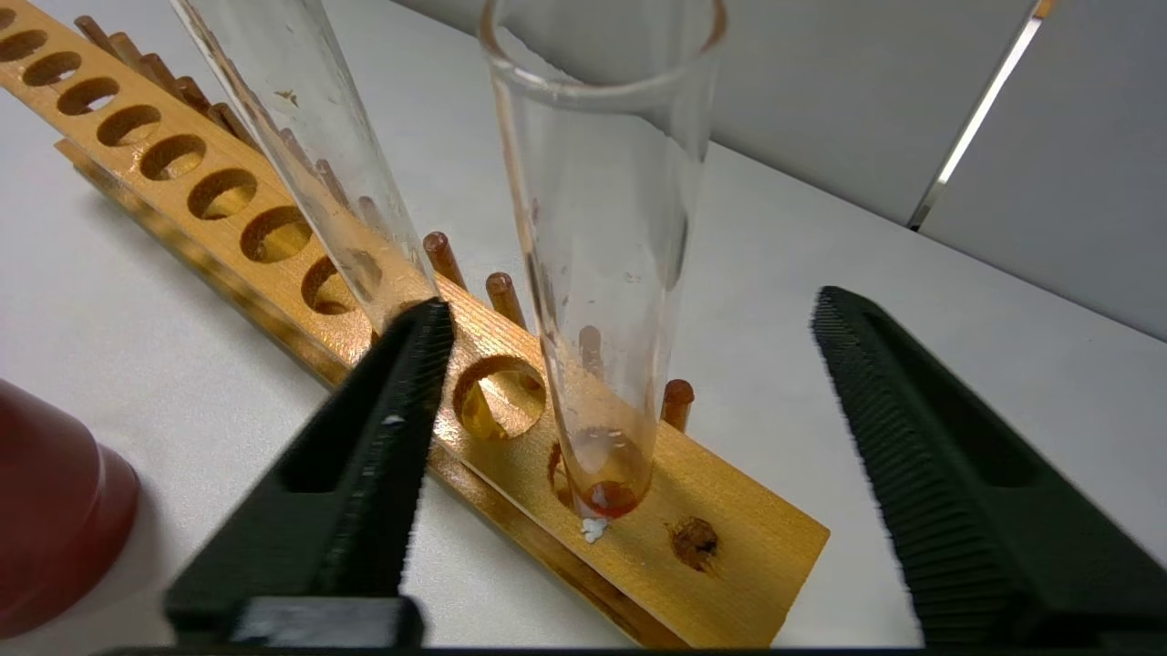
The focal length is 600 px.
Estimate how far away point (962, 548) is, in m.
0.075
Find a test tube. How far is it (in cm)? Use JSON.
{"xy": [265, 42], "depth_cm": 8.4}
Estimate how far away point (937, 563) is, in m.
0.079
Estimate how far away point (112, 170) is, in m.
0.198
